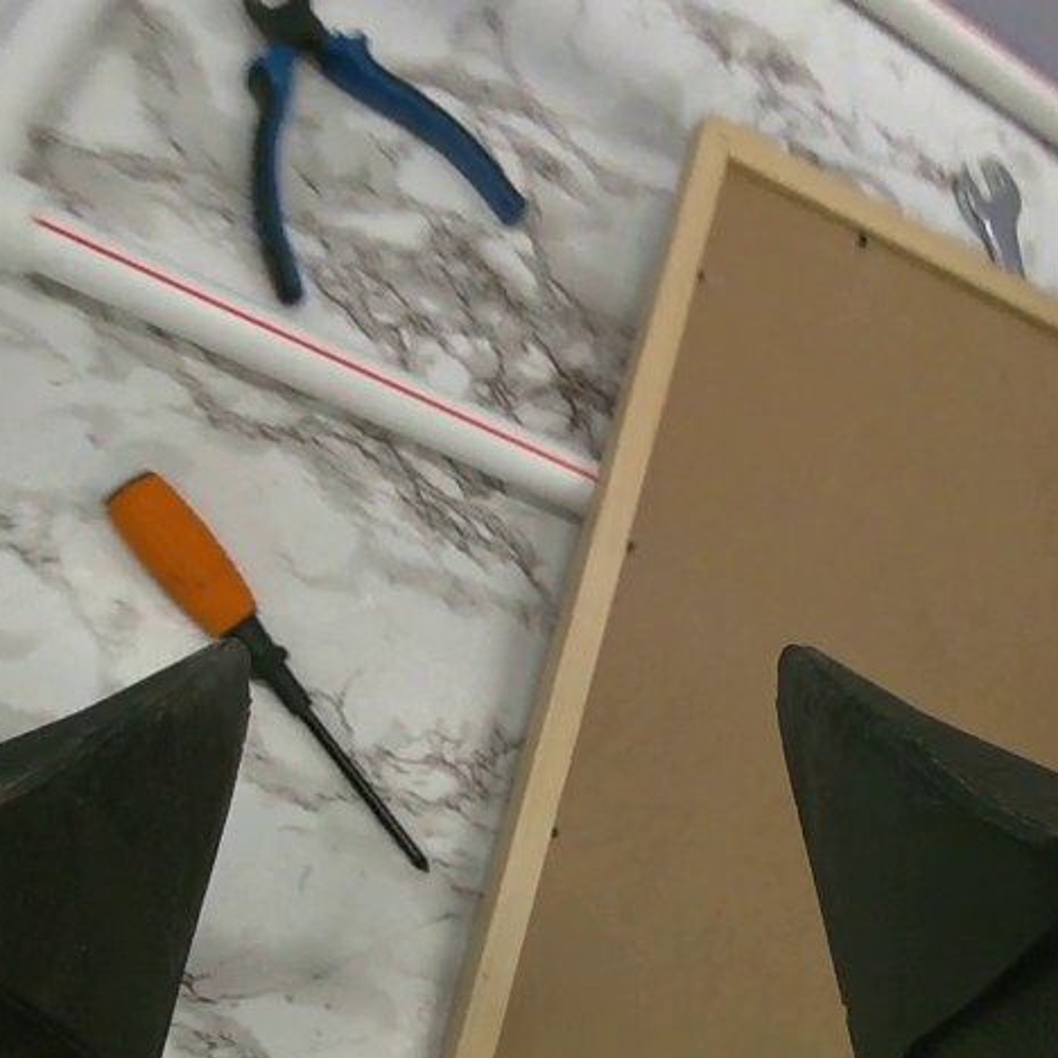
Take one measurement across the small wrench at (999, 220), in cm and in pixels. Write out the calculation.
True span ~ 6.1 cm
Edges: (981, 184), (1025, 271)
Span in pixels = sqrt((1025 - 981)**2 + (271 - 184)**2) = 97 px
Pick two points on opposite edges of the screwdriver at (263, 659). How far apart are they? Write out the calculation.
True span ~ 18.5 cm
Edges: (127, 484), (427, 869)
Span in pixels = sqrt((427 - 127)**2 + (869 - 484)**2) = 488 px
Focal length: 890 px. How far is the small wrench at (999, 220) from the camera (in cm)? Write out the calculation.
Depth = focal length * true span / span in pixels = 890 * 6.1 / 97 = 56.0 cm
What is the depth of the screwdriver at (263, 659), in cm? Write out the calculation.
Depth = focal length * true span / span in pixels = 890 * 18.5 / 488 = 33.7 cm
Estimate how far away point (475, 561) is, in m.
0.38
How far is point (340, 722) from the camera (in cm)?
35.2
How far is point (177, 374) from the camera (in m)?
0.35
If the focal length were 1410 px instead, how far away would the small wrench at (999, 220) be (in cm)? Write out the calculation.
Depth = focal length * true span / span in pixels = 1410 * 6.1 / 97 = 88.7 cm
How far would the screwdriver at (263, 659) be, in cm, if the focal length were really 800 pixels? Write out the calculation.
Depth = focal length * true span / span in pixels = 800 * 18.5 / 488 = 30.3 cm
